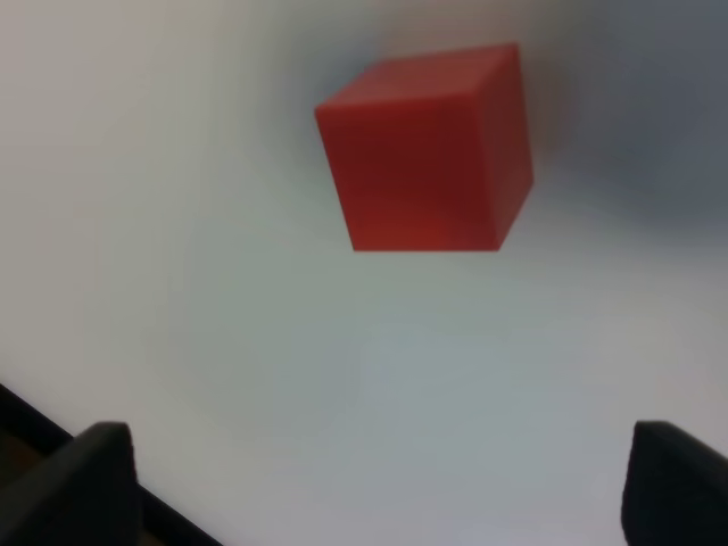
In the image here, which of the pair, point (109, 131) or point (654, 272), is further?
point (109, 131)

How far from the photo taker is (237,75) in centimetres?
19.0

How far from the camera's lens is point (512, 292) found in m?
0.190

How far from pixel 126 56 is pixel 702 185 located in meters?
0.158

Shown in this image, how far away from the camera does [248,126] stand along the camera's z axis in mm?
197

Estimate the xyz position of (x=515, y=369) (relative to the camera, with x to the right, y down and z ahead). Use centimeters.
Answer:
(4.5, 2.9, 20.3)

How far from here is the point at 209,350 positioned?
260 millimetres

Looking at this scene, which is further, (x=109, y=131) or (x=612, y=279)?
(x=109, y=131)

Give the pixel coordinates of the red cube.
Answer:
(427,147)

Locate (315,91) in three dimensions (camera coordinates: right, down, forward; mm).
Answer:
(-12, -47, 182)

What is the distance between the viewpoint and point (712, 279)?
0.163m

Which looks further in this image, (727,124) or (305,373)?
(305,373)

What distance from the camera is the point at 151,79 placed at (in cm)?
20.3

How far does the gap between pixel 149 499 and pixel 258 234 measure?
198mm

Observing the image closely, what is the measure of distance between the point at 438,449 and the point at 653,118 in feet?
0.432

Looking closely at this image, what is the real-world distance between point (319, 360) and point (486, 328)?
0.065 metres

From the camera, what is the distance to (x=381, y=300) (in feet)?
0.693

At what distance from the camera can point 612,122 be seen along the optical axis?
0.158 m
